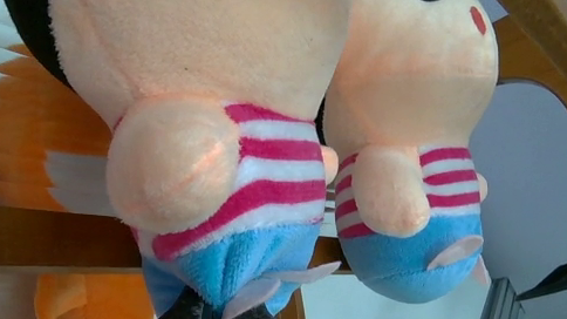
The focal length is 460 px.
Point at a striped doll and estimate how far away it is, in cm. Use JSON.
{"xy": [410, 92], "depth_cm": 19.8}
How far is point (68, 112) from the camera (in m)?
0.213
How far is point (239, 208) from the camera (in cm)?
10.9
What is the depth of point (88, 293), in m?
0.240
